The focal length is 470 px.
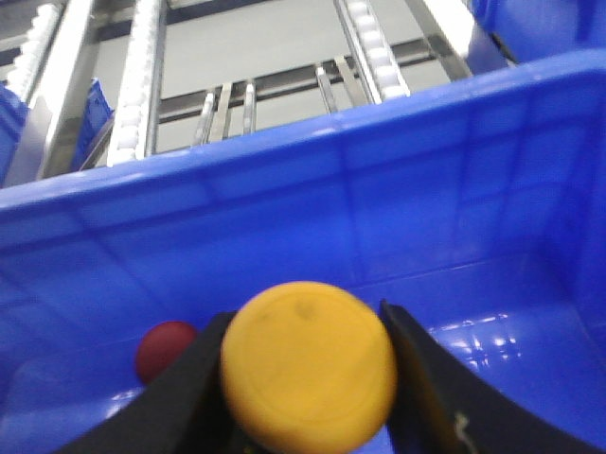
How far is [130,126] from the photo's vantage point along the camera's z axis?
1.747 ft

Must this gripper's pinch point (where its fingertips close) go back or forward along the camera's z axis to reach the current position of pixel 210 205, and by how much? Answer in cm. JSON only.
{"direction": "forward", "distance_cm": 13.2}

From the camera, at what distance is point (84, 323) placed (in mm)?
324

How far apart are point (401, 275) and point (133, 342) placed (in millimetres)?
205

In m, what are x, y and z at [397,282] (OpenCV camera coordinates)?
(0.071, 0.048, 0.341)

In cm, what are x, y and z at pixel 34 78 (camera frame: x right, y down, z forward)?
(-36.9, -19.1, 65.4)

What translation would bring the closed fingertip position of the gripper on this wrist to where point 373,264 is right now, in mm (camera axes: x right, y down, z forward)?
(47, 1, 204)

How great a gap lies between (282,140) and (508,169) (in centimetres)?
13.1

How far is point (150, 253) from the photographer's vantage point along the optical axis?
0.273 m

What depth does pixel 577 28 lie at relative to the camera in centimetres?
34.5

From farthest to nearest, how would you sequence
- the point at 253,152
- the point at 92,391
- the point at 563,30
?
the point at 563,30
the point at 92,391
the point at 253,152

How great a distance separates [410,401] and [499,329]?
0.815 ft

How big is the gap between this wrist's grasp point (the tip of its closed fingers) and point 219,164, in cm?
13.1

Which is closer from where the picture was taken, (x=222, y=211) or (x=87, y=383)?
(x=222, y=211)

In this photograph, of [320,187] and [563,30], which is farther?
[563,30]

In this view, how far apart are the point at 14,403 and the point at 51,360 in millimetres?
36

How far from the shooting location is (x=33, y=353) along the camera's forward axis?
1.135 feet

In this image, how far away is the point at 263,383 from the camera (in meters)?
0.090

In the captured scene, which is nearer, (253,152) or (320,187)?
(253,152)

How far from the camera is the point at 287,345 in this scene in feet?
0.312

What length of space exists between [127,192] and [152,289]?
94 millimetres

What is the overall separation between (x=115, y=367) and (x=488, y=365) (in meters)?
0.257

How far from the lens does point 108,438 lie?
66 millimetres

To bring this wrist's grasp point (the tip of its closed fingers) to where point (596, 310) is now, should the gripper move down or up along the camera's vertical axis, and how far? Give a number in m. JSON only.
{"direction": "down", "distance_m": 0.025}

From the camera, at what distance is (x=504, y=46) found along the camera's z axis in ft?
1.591

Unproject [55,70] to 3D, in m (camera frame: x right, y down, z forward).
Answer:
(-0.312, -0.186, 0.600)

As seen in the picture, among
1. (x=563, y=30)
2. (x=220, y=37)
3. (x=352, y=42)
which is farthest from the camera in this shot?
(x=220, y=37)
